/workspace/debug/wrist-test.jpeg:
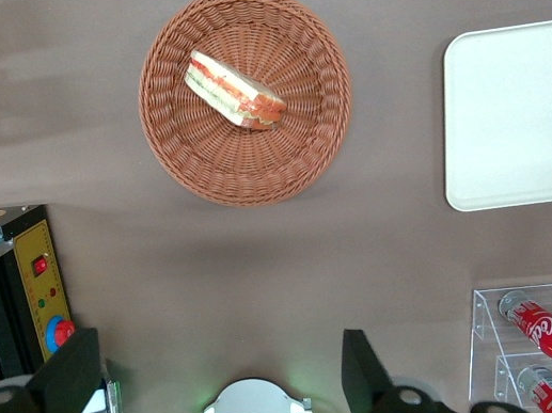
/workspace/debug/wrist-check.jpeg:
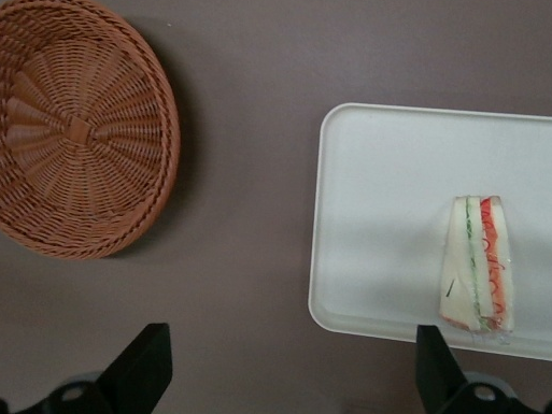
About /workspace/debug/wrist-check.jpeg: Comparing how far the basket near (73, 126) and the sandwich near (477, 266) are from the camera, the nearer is the sandwich.
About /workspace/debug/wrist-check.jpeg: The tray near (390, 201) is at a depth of forty-seven centimetres.
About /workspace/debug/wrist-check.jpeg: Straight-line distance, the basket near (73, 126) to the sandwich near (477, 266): forty-eight centimetres.
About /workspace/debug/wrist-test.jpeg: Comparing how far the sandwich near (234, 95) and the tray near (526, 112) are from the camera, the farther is the tray.
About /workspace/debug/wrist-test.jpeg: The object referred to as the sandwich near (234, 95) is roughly fifteen centimetres long.
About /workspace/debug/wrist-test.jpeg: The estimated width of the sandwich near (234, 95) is six centimetres.
